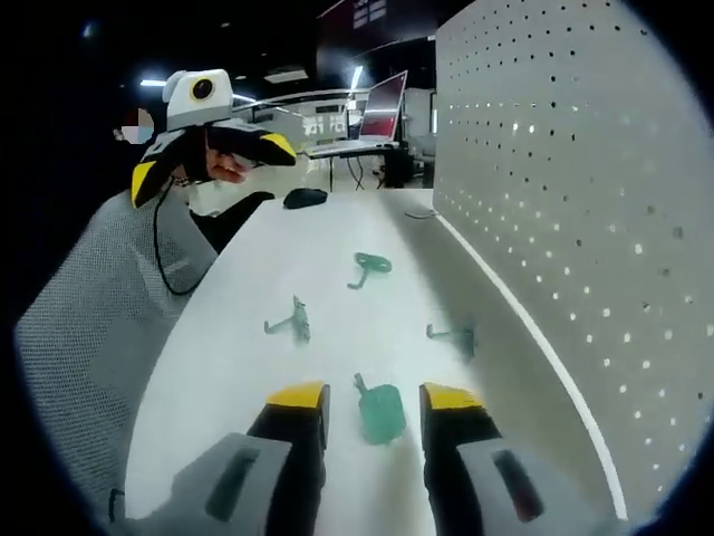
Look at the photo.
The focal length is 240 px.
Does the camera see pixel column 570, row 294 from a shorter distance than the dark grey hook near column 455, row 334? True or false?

true

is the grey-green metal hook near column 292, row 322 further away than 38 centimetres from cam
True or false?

false

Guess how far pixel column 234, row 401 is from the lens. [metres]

0.137 metres

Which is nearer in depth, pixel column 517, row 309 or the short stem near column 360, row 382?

the short stem near column 360, row 382

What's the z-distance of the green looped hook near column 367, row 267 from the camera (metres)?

0.278 metres

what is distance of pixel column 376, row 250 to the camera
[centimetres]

32.0 centimetres

